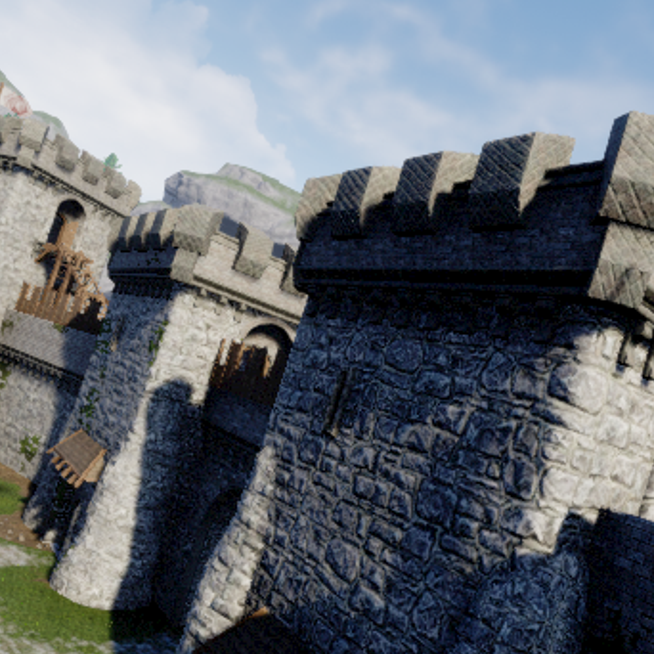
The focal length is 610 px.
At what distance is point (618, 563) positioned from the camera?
409 inches

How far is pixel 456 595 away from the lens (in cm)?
1111

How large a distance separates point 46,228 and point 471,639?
4622 centimetres

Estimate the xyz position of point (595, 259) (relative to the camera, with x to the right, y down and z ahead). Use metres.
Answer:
(4.70, -1.16, 10.53)

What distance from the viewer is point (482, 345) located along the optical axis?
12567mm

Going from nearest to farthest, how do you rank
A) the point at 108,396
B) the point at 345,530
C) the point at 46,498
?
the point at 345,530 < the point at 108,396 < the point at 46,498

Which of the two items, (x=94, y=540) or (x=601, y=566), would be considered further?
(x=94, y=540)

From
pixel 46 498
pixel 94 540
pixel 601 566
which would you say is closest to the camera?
pixel 601 566

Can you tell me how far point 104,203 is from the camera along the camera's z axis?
51.8 meters

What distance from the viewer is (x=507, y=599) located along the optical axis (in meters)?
10.1

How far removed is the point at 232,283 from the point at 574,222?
18.8m

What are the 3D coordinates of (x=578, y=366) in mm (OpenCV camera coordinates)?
(4530, 722, 10730)

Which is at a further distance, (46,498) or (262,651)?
(46,498)

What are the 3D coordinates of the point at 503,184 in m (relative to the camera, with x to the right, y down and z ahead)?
(3.53, -2.78, 12.14)

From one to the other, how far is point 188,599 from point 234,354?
1058 cm

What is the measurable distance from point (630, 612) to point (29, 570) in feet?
83.5

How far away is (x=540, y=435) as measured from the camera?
35.5 ft

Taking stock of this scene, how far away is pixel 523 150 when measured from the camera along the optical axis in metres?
12.0

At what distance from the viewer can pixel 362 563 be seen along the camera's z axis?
43.6 feet

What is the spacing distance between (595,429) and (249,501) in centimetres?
1006

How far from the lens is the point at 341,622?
13230mm

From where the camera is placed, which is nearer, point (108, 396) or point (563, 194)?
point (563, 194)

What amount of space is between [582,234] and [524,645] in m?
7.20
